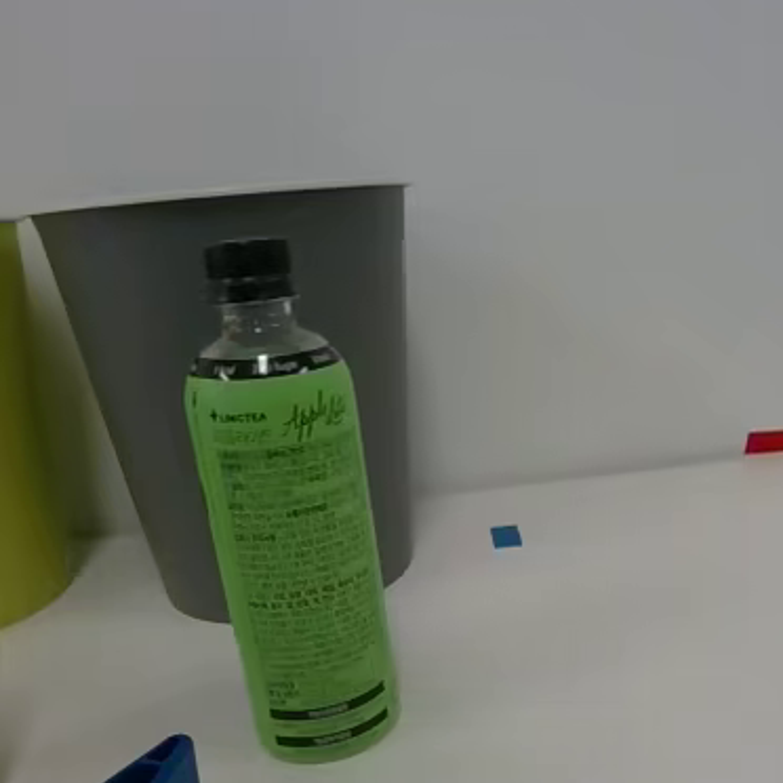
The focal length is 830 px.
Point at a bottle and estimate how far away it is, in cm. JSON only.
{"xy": [274, 432], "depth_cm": 29.2}
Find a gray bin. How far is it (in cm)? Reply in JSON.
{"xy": [135, 302], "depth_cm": 39.1}
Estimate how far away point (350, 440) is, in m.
0.314
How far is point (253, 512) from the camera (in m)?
0.302
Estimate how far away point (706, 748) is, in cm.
33.7
